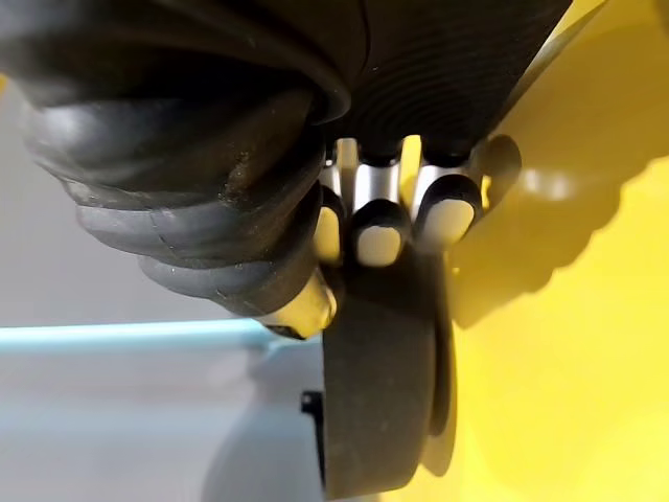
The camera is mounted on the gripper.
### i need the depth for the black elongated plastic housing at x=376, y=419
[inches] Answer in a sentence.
Looking through the camera, the black elongated plastic housing at x=376, y=419 is about 5 in away.

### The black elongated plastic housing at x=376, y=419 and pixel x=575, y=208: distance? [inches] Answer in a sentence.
Between the black elongated plastic housing at x=376, y=419 and pixel x=575, y=208, the distance is 5 in.

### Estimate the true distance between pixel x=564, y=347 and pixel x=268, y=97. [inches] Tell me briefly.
Pixel x=564, y=347 and pixel x=268, y=97 sit about 6 in from each other.

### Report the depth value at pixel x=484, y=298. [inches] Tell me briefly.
In camera coordinates, pixel x=484, y=298 has a depth of 6 in.

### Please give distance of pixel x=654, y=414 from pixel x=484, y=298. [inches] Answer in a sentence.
Taking depth into account, pixel x=654, y=414 and pixel x=484, y=298 are 3 in apart.

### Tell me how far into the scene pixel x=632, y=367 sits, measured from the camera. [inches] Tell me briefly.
The photo places pixel x=632, y=367 at a depth of 4 in.

